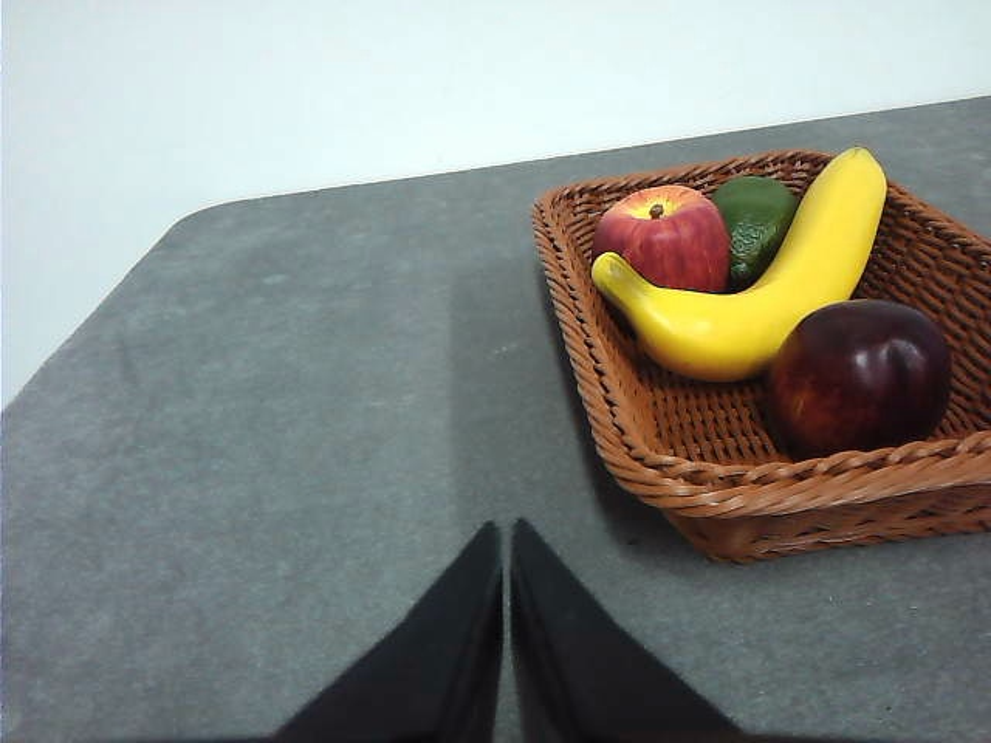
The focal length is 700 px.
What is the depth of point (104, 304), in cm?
52.6
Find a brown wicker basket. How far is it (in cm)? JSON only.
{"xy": [686, 445], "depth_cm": 30.0}
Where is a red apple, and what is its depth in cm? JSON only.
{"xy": [669, 232], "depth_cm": 33.5}
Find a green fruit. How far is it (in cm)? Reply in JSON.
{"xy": [759, 205], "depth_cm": 38.3}
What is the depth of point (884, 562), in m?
0.25
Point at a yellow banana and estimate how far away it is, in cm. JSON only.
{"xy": [706, 336], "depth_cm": 30.0}
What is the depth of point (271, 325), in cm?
46.2
